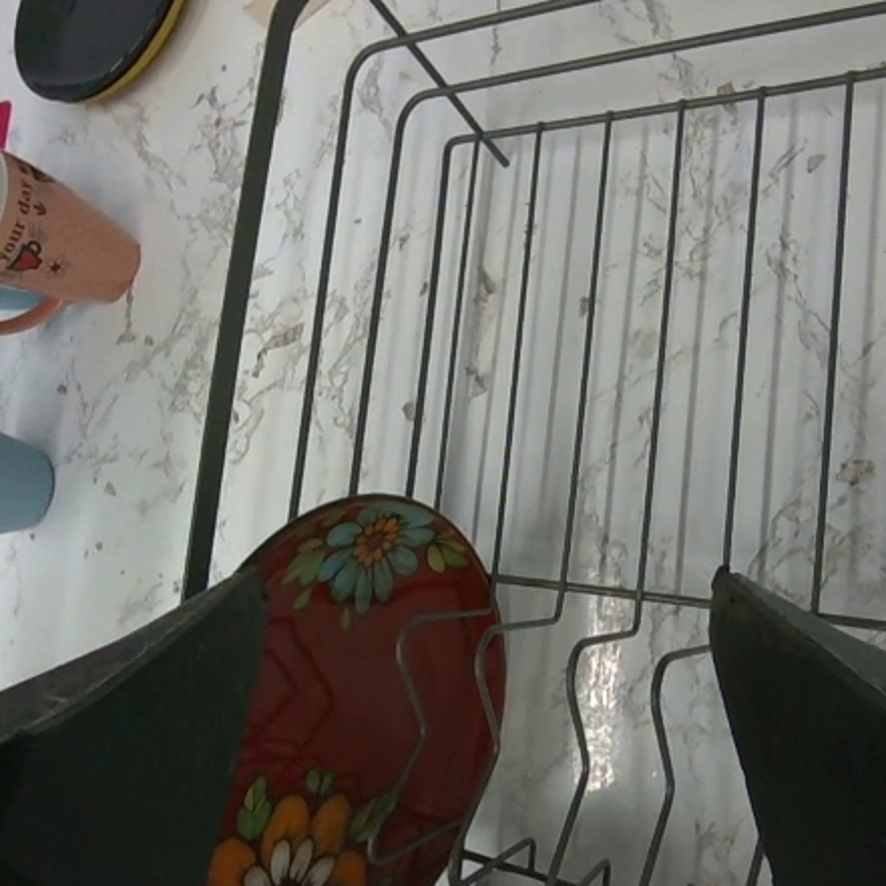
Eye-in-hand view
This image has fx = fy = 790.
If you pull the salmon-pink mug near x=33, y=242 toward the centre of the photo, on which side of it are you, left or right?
right
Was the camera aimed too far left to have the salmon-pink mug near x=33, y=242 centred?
no
